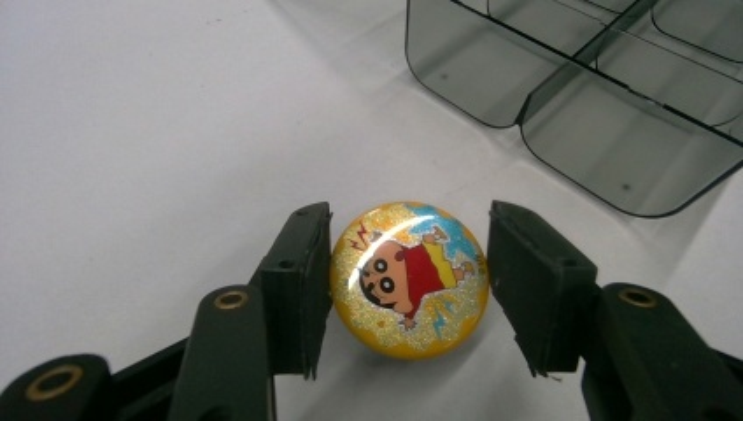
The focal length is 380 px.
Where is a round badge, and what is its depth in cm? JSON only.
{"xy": [409, 267], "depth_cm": 8.9}
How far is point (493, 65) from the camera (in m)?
0.140
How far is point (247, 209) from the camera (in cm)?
14.0
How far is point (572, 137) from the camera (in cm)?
13.9
